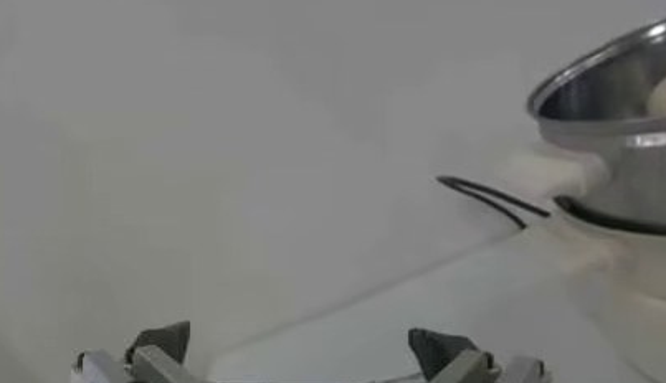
the surface at <392, 288> distance to camera: 72.2 cm
farther of the surface at <541, 321> and the surface at <584, 35>: the surface at <584, 35>
the surface at <575, 144> distance from viewpoint: 37.5 cm
the surface at <96, 78> distance from lens: 60.5 cm
camera depth of the surface at <275, 279>: 69.9 cm
the surface at <394, 207> z distance from camera: 70.2 cm
